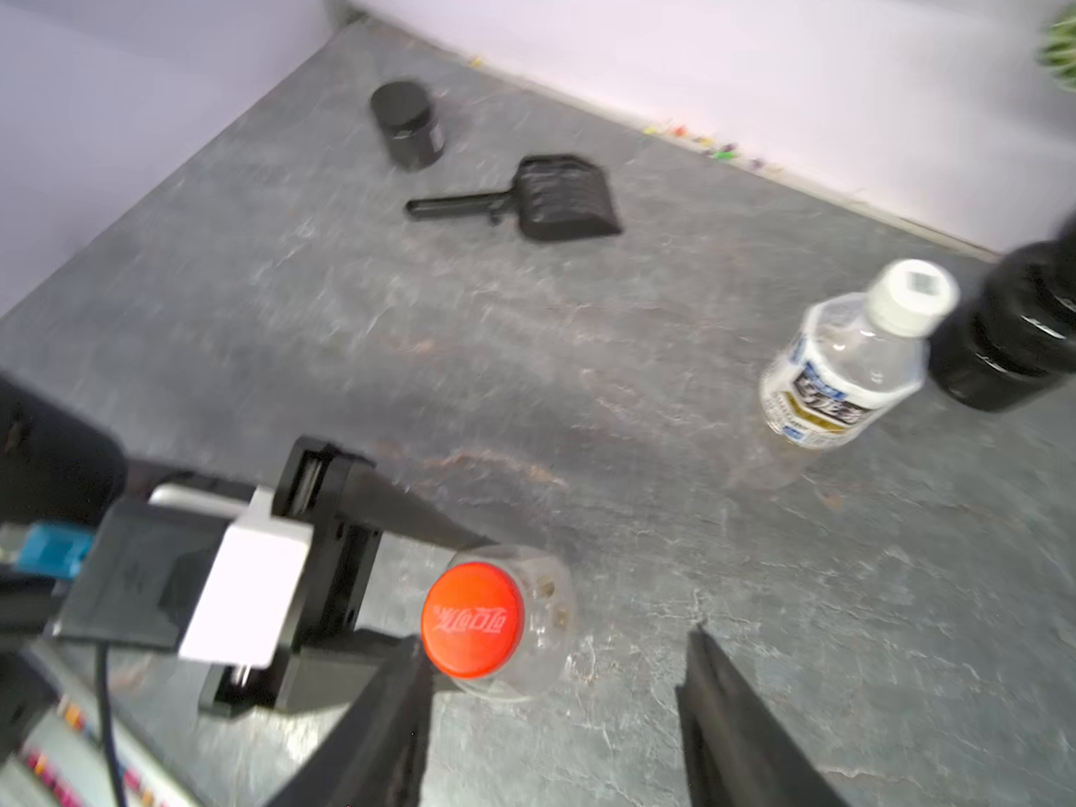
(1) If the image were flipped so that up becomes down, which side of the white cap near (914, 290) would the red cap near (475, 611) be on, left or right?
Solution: left
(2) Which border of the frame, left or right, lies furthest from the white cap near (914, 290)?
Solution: left
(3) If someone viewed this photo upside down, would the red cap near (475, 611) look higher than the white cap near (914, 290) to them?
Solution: yes
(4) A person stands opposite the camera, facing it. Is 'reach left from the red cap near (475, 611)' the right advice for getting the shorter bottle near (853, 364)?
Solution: yes
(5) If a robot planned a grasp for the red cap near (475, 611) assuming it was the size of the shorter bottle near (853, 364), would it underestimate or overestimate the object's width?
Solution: overestimate
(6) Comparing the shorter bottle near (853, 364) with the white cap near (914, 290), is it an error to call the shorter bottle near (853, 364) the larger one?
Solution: no
